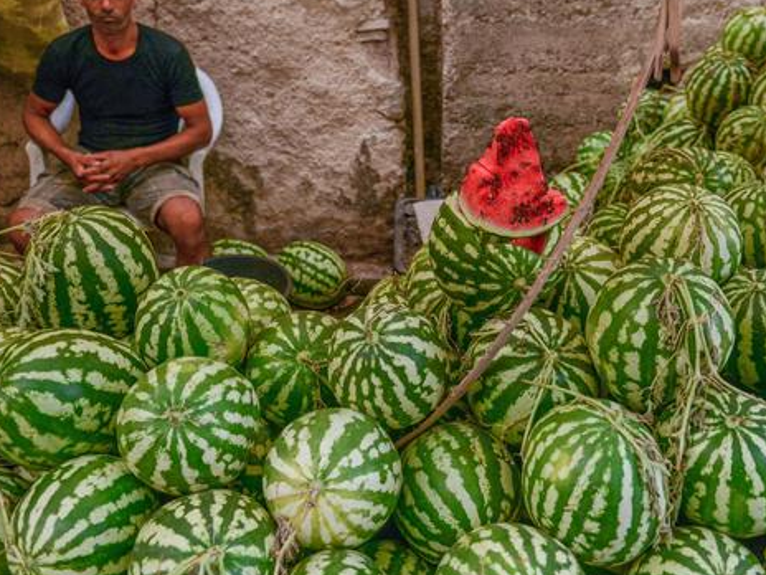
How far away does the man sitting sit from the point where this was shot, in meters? Somewhere near 3.02 m.
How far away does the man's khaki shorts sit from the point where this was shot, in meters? Somewhere near 2.98 m.
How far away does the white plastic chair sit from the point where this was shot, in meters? Somewhere near 3.10 m.
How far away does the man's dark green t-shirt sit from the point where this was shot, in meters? Somewhere near 2.97 m.
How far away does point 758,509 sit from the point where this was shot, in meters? Somewhere near 1.35 m.
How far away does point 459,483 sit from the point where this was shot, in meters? Somewhere near 1.40 m.
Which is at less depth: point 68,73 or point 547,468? point 547,468
